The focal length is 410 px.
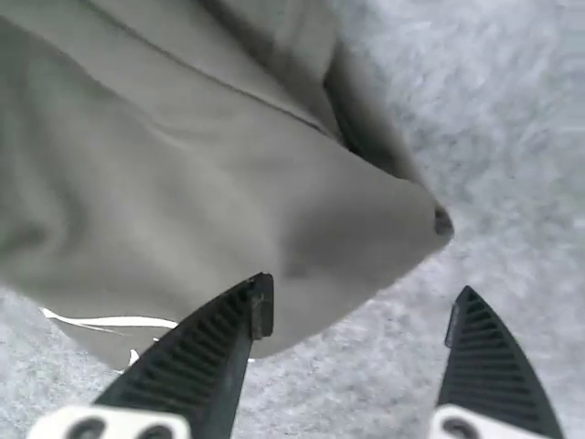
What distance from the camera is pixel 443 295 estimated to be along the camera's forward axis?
0.589 ft

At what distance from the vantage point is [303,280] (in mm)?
165

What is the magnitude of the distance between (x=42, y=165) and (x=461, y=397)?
0.500 ft

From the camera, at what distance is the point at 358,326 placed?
0.190 metres

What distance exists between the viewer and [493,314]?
0.349 ft

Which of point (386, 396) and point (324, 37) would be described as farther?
point (386, 396)

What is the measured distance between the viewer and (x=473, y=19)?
0.426 ft

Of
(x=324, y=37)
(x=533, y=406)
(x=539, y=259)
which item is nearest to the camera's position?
(x=533, y=406)

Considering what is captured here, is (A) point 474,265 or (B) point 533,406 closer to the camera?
(B) point 533,406

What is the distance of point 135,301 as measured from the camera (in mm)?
179

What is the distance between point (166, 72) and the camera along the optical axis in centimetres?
13.4

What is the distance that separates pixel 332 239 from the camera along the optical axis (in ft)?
0.511

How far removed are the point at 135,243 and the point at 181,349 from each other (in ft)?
0.274

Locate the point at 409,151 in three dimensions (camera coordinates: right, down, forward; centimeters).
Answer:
(4.4, -2.3, 14.9)

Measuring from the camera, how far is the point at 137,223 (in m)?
0.162

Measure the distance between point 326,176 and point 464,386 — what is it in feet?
0.258

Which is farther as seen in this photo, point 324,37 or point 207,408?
point 324,37

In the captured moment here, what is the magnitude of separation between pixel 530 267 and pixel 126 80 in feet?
0.557

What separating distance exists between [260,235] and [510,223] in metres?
0.097

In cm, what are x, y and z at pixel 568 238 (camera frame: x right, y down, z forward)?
(11.0, 0.9, 16.4)

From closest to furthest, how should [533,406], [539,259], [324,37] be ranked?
[533,406]
[324,37]
[539,259]

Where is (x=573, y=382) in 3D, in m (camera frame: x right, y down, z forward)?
(0.139, 0.082, 0.201)

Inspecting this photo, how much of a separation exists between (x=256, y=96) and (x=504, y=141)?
88 mm
